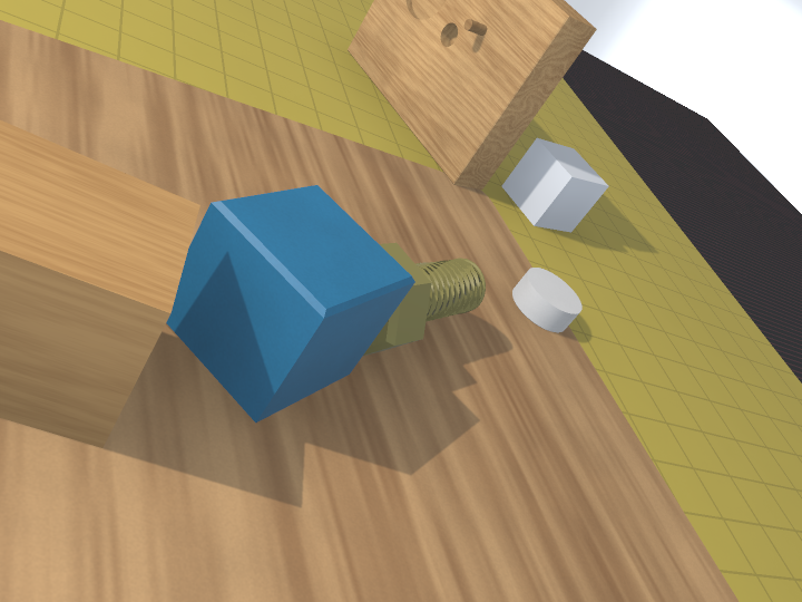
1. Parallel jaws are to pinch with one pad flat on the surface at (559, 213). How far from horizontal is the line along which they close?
~0 degrees
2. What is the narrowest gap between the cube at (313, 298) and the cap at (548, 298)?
~113 millimetres
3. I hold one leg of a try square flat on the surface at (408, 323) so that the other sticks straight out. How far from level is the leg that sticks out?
~30 degrees
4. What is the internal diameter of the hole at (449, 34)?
~12 millimetres
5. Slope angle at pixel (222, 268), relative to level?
~90 degrees
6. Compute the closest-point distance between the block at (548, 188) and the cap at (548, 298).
~66 millimetres
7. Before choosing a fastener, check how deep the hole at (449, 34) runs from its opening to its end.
~7 millimetres
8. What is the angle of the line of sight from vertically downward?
~59 degrees
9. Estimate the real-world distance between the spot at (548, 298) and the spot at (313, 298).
~160 millimetres
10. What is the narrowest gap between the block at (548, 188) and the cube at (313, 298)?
~196 millimetres
